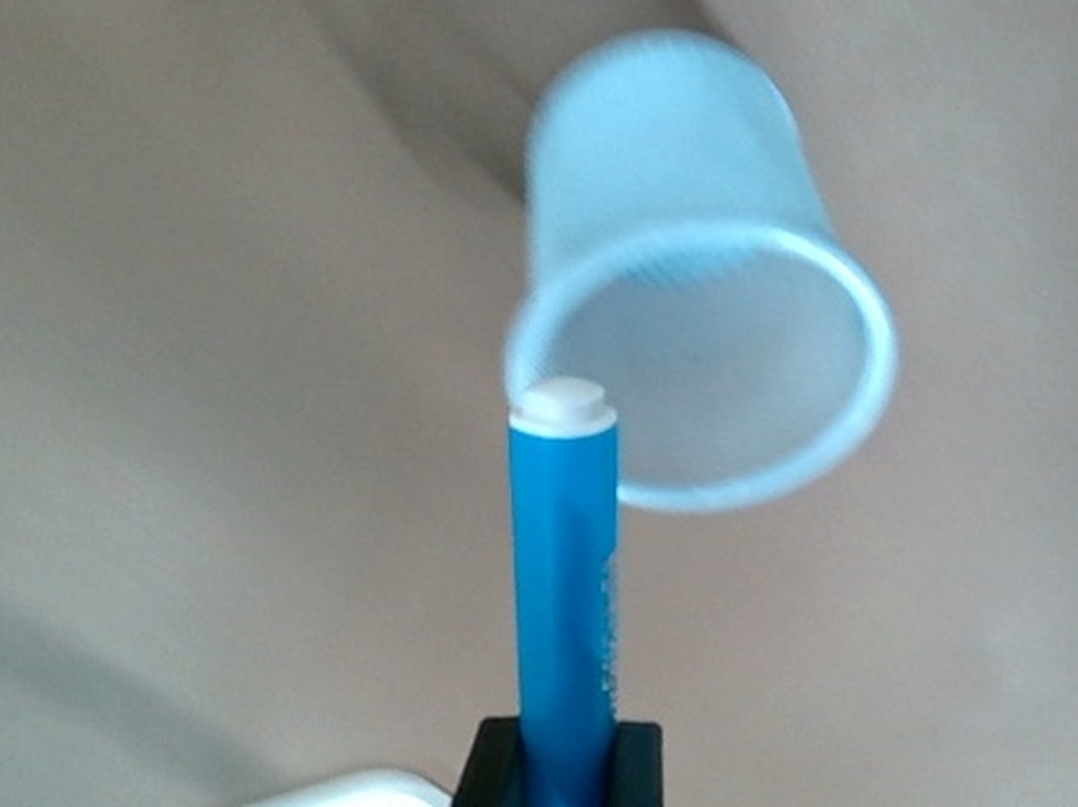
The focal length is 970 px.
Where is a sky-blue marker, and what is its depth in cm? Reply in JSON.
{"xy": [567, 626], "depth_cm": 13.3}
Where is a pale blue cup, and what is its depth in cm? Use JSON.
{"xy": [696, 279], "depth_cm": 30.9}
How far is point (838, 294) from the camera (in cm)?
22.1
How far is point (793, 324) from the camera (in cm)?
26.1
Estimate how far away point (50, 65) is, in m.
0.253
